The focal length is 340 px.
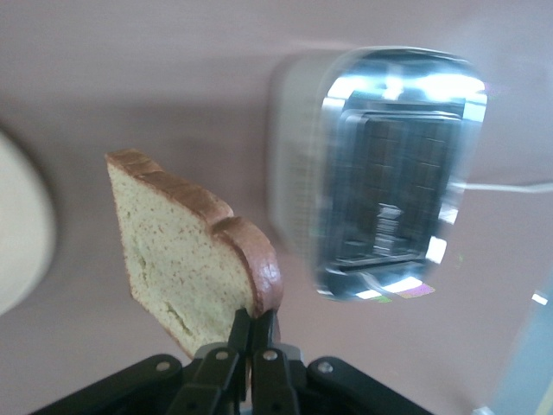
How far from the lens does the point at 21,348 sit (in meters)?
0.467

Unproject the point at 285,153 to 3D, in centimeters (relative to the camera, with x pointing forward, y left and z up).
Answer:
(43.3, -0.9, 7.1)

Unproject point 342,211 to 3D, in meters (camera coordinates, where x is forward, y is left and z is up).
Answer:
(0.310, -0.059, -0.002)

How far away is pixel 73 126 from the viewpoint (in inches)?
15.16

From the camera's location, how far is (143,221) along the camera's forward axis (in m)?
0.198

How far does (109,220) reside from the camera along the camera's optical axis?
0.436 meters

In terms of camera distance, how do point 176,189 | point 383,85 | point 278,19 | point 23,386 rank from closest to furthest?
point 176,189 < point 383,85 < point 278,19 < point 23,386

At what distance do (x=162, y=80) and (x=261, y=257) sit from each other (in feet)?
1.061

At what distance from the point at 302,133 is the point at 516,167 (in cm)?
46.5

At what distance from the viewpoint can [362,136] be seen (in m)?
0.288

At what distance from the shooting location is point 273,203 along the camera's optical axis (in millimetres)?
487

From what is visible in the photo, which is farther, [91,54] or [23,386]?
[23,386]

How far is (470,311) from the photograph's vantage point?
71.0 cm

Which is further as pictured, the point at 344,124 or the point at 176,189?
the point at 344,124

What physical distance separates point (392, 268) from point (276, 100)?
9.95 inches

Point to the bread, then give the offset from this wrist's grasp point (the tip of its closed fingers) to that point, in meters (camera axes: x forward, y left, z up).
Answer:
(187, 259), offset (0.013, 0.038, 0.033)

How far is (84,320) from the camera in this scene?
1.567 ft

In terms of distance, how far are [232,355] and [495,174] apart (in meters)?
0.624
